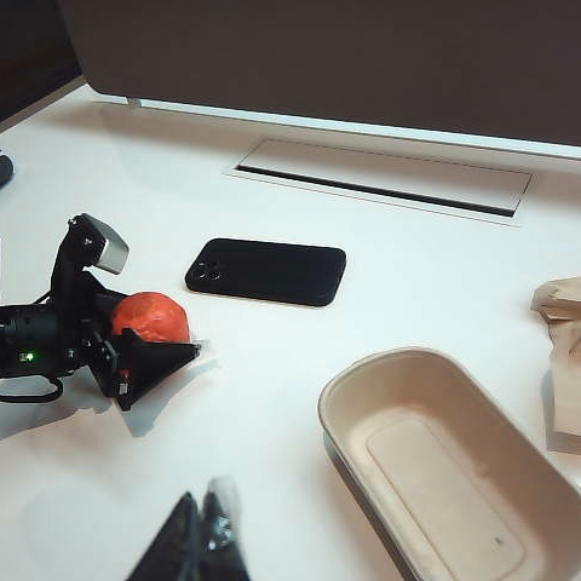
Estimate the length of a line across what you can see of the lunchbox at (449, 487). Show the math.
True span ≈ 11.8 cm
Endpoints: (386, 550), (514, 425)
Span in pixels = √((514 − 386)² + (550 − 425)²) = 179 px
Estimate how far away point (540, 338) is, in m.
0.471
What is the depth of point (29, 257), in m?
0.696
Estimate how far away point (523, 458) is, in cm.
35.7
